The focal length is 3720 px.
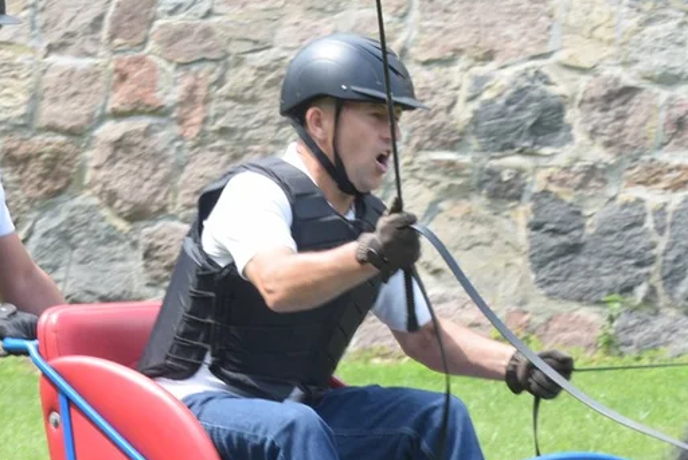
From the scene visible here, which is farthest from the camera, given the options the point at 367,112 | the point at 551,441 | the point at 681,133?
the point at 681,133

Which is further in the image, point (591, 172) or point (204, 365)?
point (591, 172)

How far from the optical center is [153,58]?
60.7 feet

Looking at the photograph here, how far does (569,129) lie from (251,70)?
1.64 m

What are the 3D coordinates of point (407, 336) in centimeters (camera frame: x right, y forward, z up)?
(16, 950, -27)

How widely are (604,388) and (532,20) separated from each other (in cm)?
215

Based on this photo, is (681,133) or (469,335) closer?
(469,335)

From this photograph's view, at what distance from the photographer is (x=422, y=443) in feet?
28.1

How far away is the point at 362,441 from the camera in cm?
862

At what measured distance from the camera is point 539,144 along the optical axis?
58.5 feet

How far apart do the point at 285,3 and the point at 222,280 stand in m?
9.80

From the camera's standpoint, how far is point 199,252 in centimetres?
862

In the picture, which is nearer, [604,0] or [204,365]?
[204,365]

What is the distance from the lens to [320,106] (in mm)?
8665

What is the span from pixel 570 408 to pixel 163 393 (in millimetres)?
8302

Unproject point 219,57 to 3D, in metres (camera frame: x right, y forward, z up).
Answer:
(-0.61, 18.39, 0.85)

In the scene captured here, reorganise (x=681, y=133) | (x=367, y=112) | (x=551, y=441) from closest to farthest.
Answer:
(x=367, y=112), (x=551, y=441), (x=681, y=133)

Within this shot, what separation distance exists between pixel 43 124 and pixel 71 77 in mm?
279

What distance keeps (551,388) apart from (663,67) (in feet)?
29.9

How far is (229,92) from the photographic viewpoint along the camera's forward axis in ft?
60.4

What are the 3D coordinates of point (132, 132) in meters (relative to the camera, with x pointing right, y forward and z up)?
(-1.06, 18.58, 0.49)

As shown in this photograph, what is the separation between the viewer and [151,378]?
860 centimetres

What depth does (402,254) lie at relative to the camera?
24.8 ft
